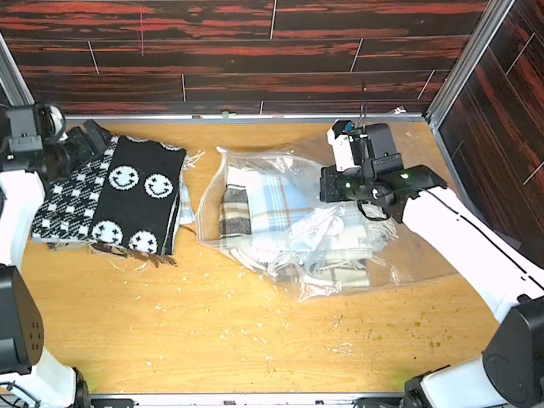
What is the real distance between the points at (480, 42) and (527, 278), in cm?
77.3
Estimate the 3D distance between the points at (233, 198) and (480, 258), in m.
0.59
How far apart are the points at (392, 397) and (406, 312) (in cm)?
17.7
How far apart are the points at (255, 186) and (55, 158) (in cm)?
50.1
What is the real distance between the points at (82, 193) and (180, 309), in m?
0.33
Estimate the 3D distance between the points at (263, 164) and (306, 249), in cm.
25.2
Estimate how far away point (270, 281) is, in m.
0.90
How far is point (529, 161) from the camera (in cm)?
88.2
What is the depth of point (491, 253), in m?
0.49
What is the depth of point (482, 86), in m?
1.04
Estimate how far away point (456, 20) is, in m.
1.01
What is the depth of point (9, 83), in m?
1.11
